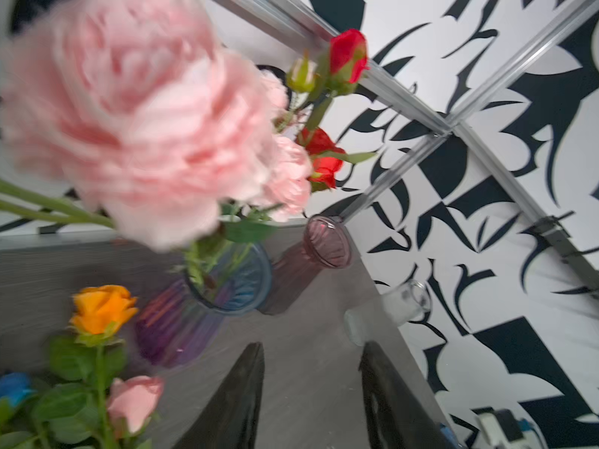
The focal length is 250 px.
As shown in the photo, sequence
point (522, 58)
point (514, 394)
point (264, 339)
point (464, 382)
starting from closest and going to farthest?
point (264, 339), point (522, 58), point (514, 394), point (464, 382)

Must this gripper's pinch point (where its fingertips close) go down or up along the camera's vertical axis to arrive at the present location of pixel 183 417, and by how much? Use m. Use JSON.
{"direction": "down", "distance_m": 0.205}

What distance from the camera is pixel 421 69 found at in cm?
46.8

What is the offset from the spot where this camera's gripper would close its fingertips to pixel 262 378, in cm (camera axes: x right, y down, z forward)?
(-1.6, 0.3, -0.5)

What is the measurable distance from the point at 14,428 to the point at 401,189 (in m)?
0.863

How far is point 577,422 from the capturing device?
0.548 m

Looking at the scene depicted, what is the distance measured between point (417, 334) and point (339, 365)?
36.1 centimetres

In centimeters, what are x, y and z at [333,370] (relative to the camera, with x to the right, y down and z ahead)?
(7.6, 29.4, 55.3)

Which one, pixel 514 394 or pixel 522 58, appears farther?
pixel 514 394

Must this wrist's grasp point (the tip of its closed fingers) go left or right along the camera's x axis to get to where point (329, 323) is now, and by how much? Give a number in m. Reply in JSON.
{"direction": "right", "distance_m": 0.071}

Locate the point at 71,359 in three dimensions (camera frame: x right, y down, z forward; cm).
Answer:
(-27.2, 15.1, 32.0)

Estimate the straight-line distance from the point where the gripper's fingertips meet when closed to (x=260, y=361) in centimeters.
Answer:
2.0

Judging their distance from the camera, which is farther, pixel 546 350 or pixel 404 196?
pixel 404 196

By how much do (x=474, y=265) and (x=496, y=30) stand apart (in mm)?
512

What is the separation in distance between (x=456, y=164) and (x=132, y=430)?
83.4cm

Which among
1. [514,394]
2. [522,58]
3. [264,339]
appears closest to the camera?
[264,339]

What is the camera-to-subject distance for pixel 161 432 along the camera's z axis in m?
0.350

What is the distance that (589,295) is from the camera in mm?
520

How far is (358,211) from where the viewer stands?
0.908m

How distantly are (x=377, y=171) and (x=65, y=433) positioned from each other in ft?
2.562

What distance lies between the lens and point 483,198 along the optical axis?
2.116 ft

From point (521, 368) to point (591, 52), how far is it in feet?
2.275

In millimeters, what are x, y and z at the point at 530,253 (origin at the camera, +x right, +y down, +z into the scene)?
(561, 67, 585)

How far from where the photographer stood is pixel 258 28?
0.952 feet

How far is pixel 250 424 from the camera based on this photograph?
0.082m

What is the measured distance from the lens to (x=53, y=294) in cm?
36.0
